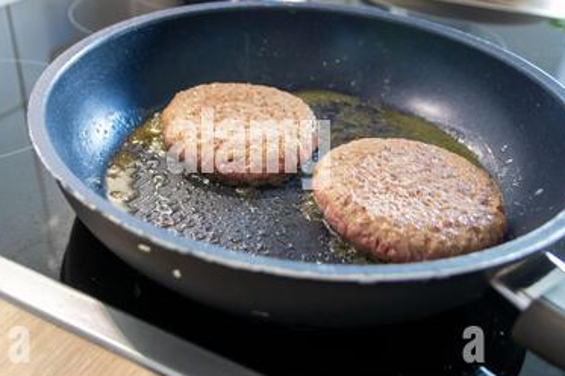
Q1. Depth estimate for the browned burger patty at (408, 200), please. (Unit: centimetres) Answer in a sentence.
A1. The range from the camera to the browned burger patty at (408, 200) is 47.2 centimeters.

Q2. Guess how far pixel (96, 253) is from the lens. (Unit: centimetres) Answer in a sentence.
A2. The scene depth at pixel (96, 253) is 44.8 centimeters.

Q3. Using depth, how far is the browned burger patty at (408, 200) from pixel (217, 181)? (Unit: centimetres) Answer in a sentence.
A3. Measured point to point, the browned burger patty at (408, 200) and pixel (217, 181) are 10.4 centimeters apart.

Q4. How far into the scene is pixel (111, 115), counting from the camera? (Unit: centimetres) Answer in a sentence.
A4. Seen from the camera, pixel (111, 115) lies at a depth of 53.5 centimeters.

Q5. depth of pixel (361, 166)
(Unit: centimetres) Answer in a sentence.
A5. Pixel (361, 166) sits 49.4 centimeters from the camera.

Q6. Measure the straight-line distance from pixel (361, 166) to pixel (96, 253). (Unit: centimetres) Answer in a sentence.
A6. The straight-line distance between pixel (361, 166) and pixel (96, 253) is 14.6 centimeters.

Q7. For this image, determine the depth of pixel (217, 181). (Unit: centimetres) Answer in a sentence.
A7. The distance between the lens and pixel (217, 181) is 50.8 centimeters.

